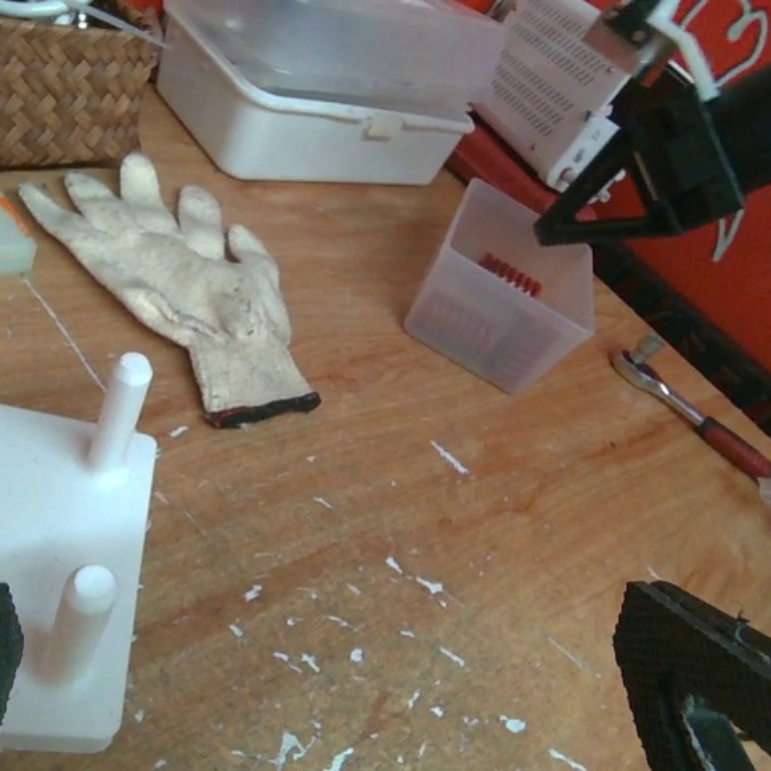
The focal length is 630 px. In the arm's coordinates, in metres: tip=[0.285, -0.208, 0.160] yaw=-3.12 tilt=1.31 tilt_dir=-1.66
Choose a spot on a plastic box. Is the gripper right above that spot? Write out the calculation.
Plastic box: pixel (469, 312)
Spot straight below the gripper: below the image
Error right in the image ~ 0.145 m
Error up in the image ~ 0.286 m
Image right, in the arm's axes = (cos(yaw), sin(yaw)) = (cos(-3.12), sin(-3.12)) = (-1.000, -0.022)
Image up, in the arm's axes = (-sin(yaw), cos(yaw)) = (0.022, -1.000)
Move = error right * image right + error up * image up = 0.145 * (-1.000, -0.022) + 0.286 * (0.022, -1.000) = (-0.139, -0.289) m
Goal = tip + move = (0.285, -0.208) + (-0.139, -0.289) = (0.146, -0.497) m
Length of the move = sqrt((-0.139)**2 + (-0.289)**2) = 0.321 m
Lined up (within 0.02 m)? 0.321 >= 0.02, so no
